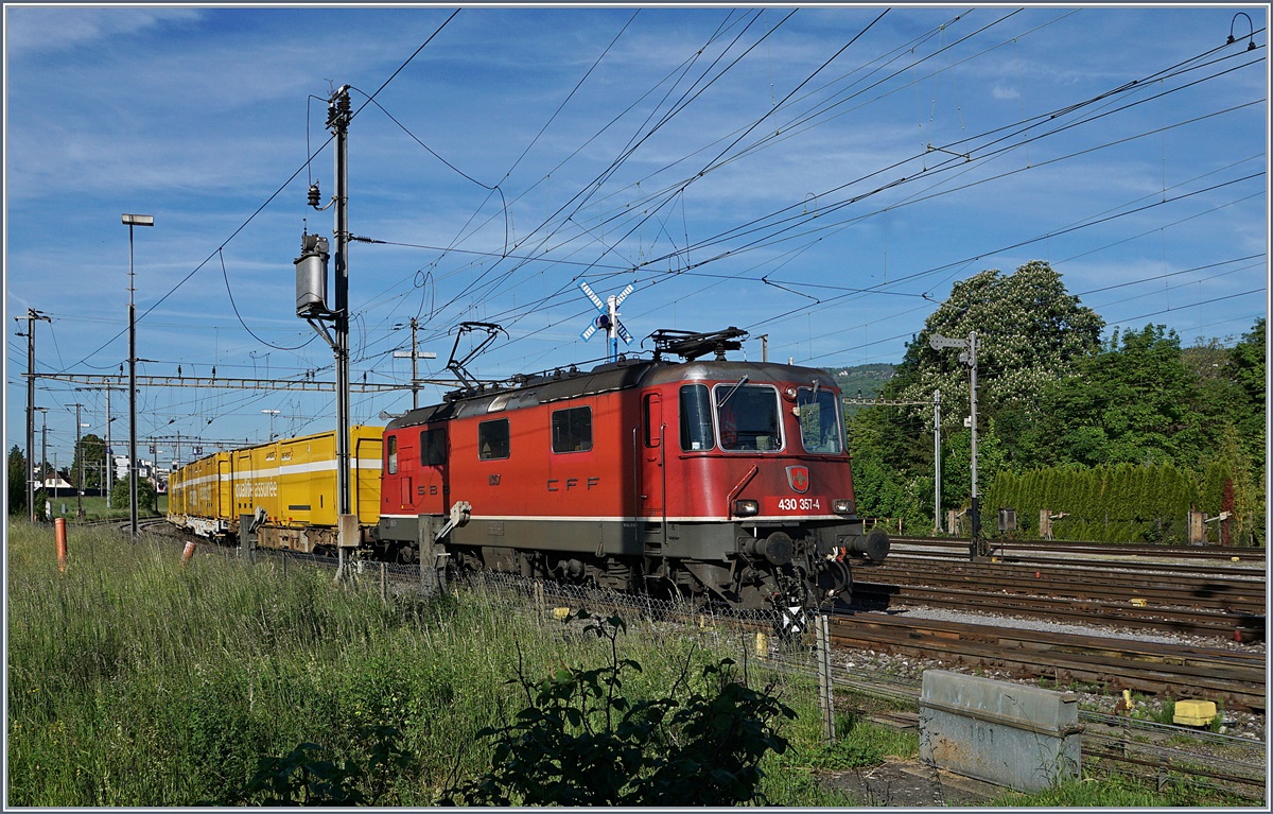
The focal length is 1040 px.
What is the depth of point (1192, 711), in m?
8.531
